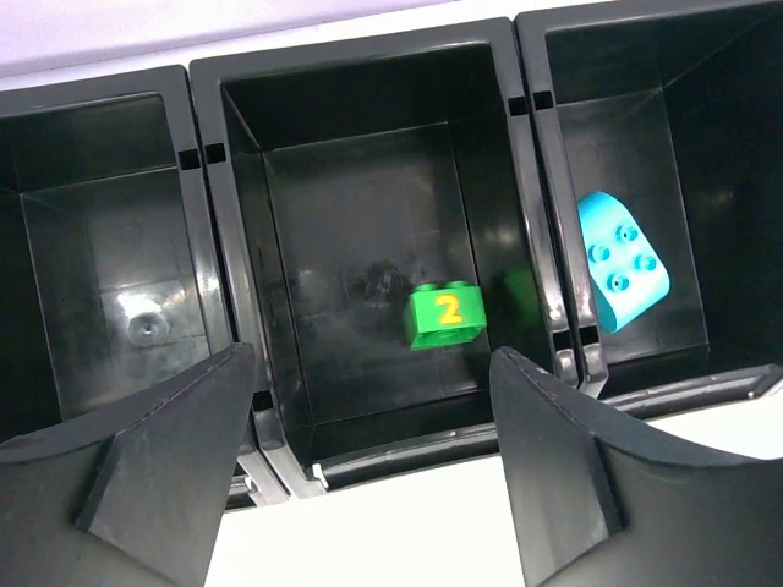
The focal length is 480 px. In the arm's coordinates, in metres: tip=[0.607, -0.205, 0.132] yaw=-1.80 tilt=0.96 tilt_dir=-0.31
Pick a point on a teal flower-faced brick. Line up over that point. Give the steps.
Teal flower-faced brick: pixel (629, 275)
Going straight down, the gripper lands at: (355, 347)
Offset right in the picture ≈ 0.118 m
Offset up in the picture ≈ 0.033 m
Picture right, in the arm's axes = (cos(yaw), sin(yaw)) = (cos(-1.80), sin(-1.80)) = (-0.227, -0.974)
Picture up, in the arm's axes = (-sin(yaw), cos(yaw)) = (0.974, -0.227)
Move = offset right × picture right + offset up × picture up = 0.118 × (-0.227, -0.974) + 0.033 × (0.974, -0.227) = (0.005, -0.122) m
Target = tip + move = (0.607, -0.205) + (0.005, -0.122) = (0.612, -0.327) m
Length of the move = √(0.005² + (-0.122)²) = 0.122 m
Lined up to begin with (within 0.02 m)? 0.122 ≥ 0.02, so no
